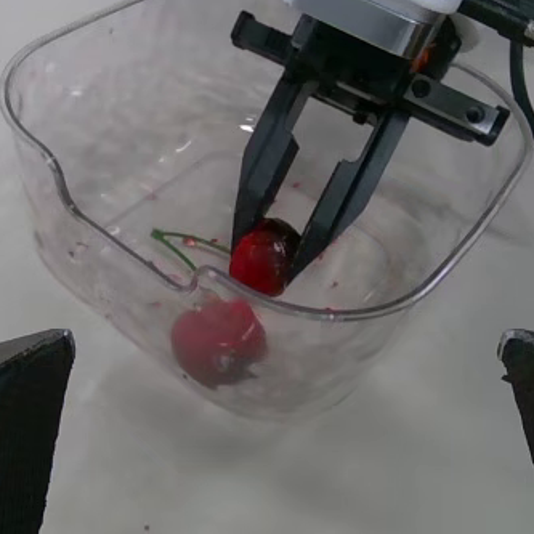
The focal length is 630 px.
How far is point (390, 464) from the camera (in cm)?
21.7
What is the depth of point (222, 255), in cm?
26.1
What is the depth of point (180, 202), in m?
0.28
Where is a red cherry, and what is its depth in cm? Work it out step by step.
Position in the image: (263, 255)
Edges: (237, 245), (289, 262)
Apparent span = sqrt((289 - 237)**2 + (262 - 245)**2) = 55 px
Actual span ~ 2.0 cm
Depth = focal length * actual span / apparent span = 630 * 2.0 / 55 = 22.9 cm
